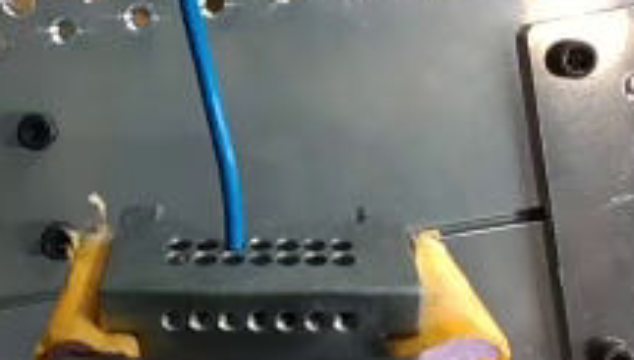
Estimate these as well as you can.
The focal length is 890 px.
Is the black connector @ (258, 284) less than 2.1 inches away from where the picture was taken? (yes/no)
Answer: no
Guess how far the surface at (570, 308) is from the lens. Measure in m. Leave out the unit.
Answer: 0.243
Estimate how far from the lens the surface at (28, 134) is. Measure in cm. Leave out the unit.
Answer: 22.9
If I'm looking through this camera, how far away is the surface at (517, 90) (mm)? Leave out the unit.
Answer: 237
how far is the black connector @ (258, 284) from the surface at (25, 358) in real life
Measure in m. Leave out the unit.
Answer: 0.154
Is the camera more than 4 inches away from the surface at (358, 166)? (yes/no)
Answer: yes
